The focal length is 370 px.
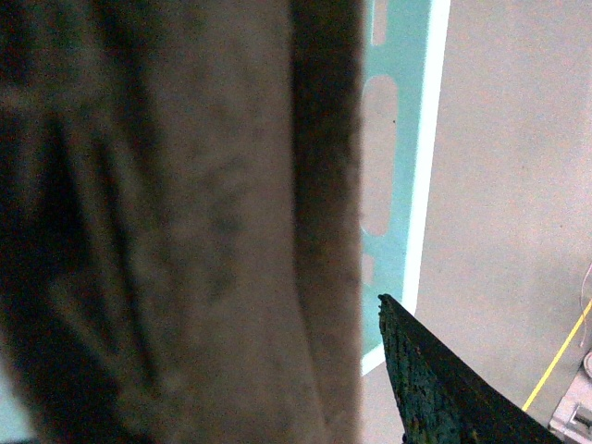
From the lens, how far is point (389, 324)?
0.09 m

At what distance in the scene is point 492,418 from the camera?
6.3cm

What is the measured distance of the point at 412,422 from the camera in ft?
0.27

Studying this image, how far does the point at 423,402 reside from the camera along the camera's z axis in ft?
0.25

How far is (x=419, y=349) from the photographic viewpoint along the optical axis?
0.08 metres

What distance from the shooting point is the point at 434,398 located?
0.234 feet

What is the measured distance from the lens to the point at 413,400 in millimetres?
80

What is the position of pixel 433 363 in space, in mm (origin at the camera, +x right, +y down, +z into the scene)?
(28, 28, 74)

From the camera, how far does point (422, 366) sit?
0.07m

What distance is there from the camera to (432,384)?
0.07 m
